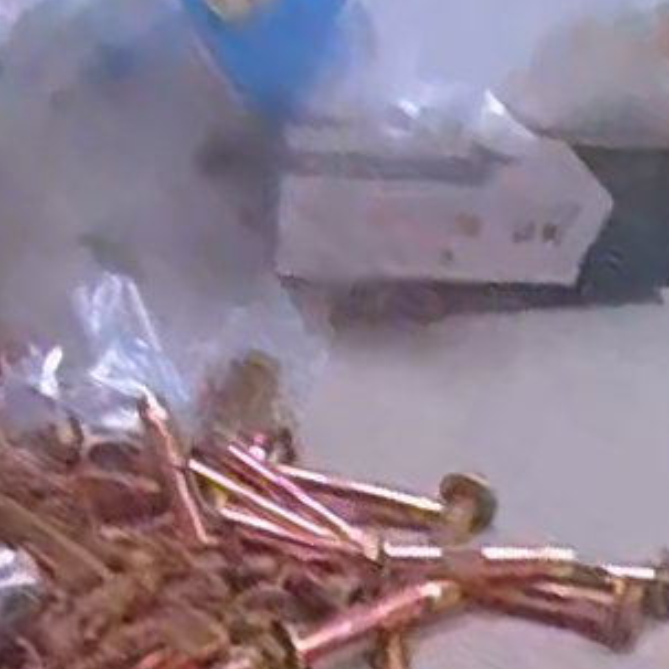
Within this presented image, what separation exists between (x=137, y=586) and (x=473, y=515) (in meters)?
0.121

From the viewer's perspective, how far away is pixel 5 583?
0.411 metres

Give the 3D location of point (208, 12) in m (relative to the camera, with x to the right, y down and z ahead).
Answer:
(-0.043, -0.110, 0.514)

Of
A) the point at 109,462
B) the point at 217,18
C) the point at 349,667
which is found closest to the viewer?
the point at 349,667

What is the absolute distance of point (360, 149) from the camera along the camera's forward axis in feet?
1.729

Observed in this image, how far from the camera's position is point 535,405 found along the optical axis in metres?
0.536

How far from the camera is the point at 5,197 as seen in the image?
2.035 ft

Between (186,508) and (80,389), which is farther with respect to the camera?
(80,389)

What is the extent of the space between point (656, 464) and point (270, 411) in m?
0.140

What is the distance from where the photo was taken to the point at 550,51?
1.742 feet

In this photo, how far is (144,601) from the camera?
1.272 ft

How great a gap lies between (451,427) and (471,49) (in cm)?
13.6

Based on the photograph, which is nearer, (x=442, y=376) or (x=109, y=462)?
(x=109, y=462)

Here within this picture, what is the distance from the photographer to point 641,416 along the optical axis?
1.761 ft

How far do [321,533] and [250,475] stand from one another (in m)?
0.028

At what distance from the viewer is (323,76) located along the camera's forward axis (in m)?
0.519

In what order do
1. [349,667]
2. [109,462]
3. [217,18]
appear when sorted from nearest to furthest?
[349,667], [109,462], [217,18]

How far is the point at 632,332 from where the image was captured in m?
0.565

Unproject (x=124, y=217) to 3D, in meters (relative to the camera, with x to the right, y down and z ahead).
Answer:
(-0.085, -0.047, 0.607)

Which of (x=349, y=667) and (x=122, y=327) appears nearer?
(x=349, y=667)

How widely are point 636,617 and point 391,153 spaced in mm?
190

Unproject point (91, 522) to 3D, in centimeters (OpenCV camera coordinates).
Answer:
(-7.4, 5.7, 44.6)

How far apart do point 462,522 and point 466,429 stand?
0.067m
